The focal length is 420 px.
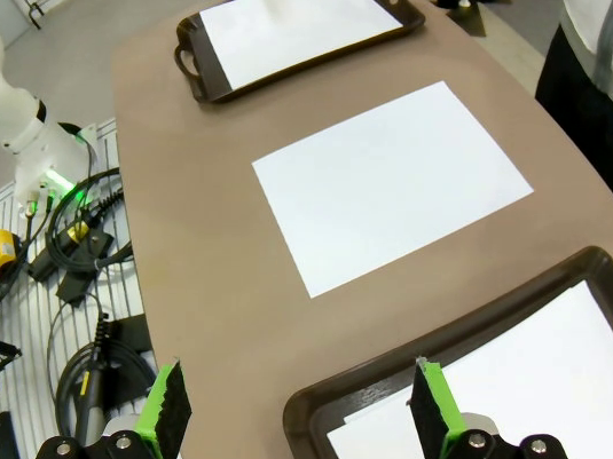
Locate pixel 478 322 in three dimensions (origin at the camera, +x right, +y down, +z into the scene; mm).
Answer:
(171, 91, 379)

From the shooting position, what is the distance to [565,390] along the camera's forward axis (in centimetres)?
33.5

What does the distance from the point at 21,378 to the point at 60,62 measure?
286.7cm

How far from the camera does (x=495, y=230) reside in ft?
1.43

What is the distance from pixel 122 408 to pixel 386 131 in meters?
0.56

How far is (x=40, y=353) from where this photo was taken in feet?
2.08

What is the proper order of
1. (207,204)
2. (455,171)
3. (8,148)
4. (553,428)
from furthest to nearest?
(8,148) → (207,204) → (455,171) → (553,428)

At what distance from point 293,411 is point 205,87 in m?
0.51

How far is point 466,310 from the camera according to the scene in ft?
1.32

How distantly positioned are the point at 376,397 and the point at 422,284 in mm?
129

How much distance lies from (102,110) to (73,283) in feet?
5.98

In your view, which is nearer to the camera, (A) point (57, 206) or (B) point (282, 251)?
(B) point (282, 251)

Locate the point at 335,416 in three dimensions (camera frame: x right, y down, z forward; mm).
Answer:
(28, 181, 373)

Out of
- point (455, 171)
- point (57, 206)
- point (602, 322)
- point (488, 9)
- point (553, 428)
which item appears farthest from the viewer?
point (488, 9)

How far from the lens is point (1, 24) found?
3.02 meters

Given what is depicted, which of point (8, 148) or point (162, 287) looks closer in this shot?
point (162, 287)

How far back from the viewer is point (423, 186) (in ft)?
1.57

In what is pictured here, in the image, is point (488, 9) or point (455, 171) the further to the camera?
point (488, 9)

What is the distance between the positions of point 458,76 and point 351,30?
7.88 inches

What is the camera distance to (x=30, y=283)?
70.9 cm

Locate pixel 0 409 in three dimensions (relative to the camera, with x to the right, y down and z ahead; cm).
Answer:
(-59.9, 34.4, 59.2)

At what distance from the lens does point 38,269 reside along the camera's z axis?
68.9 centimetres

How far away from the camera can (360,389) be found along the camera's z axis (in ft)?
1.25
